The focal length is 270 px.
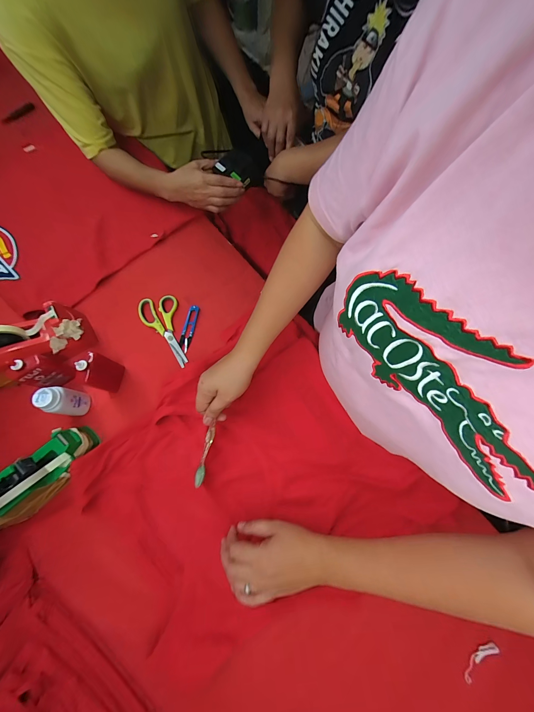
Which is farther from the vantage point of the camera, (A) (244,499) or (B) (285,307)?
(A) (244,499)

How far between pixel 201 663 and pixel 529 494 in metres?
0.499

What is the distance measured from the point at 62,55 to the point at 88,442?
2.423ft

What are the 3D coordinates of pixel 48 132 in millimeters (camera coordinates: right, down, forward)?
(-575, -589, 708)

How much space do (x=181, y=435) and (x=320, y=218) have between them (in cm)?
42.2

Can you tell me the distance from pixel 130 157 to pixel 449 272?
737mm

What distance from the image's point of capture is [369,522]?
46.5cm

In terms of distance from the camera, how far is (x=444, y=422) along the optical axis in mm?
223

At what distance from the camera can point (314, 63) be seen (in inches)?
20.19

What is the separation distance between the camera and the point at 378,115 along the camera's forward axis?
205 mm

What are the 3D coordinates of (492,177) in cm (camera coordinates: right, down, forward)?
(12.5, -9.9, 14.9)

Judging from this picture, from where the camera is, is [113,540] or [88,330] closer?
[113,540]

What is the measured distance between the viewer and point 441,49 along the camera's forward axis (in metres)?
0.152

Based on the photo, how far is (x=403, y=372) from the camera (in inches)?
9.35

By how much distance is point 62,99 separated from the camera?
0.550 metres

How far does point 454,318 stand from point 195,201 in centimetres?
59.5

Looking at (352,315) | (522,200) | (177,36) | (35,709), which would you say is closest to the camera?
(522,200)

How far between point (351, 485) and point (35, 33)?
0.985m

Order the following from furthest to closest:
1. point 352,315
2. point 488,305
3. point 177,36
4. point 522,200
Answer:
point 177,36
point 352,315
point 488,305
point 522,200

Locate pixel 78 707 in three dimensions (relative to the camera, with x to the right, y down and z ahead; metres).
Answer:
(-0.251, 0.467, 0.357)

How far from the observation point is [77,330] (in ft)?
1.657

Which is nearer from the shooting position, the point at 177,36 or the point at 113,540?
the point at 113,540

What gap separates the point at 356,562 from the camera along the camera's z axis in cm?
34.1
